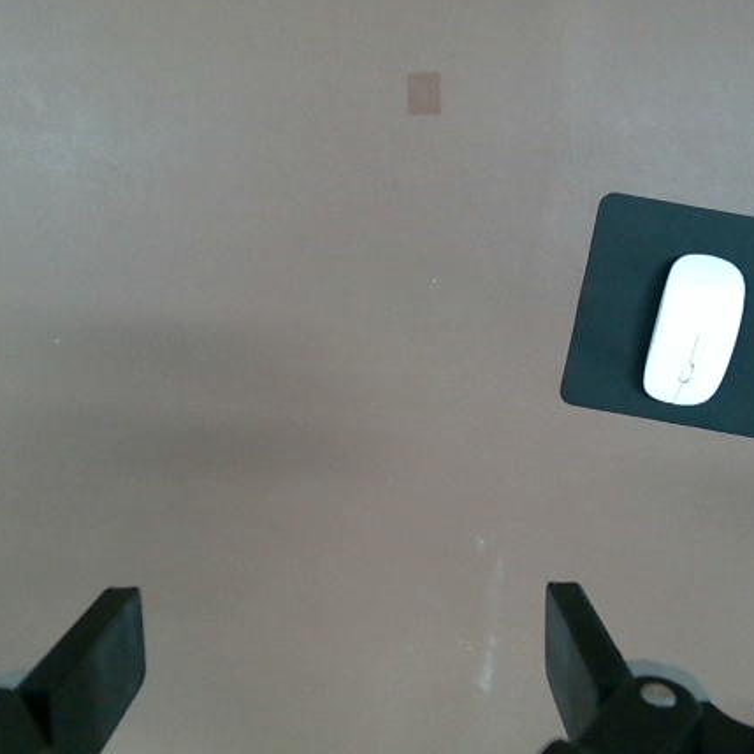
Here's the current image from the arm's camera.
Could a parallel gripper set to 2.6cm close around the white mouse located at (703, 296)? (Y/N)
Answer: N
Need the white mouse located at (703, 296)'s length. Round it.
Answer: 11cm
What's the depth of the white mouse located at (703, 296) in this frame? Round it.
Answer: 49cm
